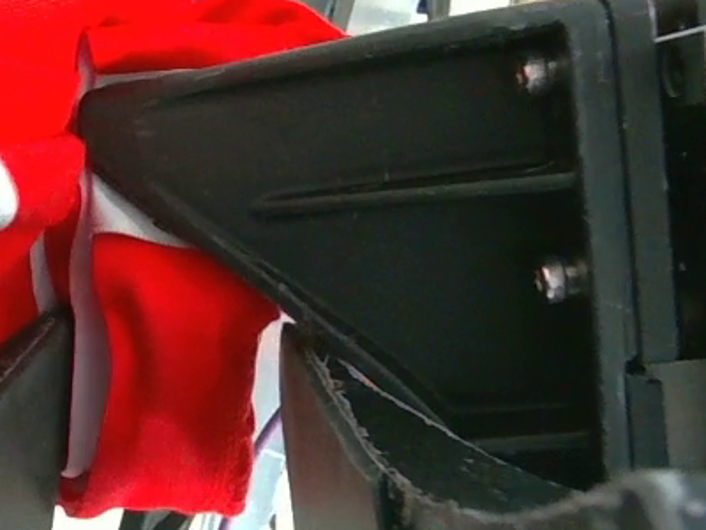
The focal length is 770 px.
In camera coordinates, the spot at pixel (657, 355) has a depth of four inches.
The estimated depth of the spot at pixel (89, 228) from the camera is five inches.
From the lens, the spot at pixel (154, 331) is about five inches away.
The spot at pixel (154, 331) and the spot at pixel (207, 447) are one inch apart.
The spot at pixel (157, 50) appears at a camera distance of five inches.
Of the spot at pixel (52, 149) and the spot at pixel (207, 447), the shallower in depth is the spot at pixel (52, 149).
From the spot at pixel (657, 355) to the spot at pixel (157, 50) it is three inches.
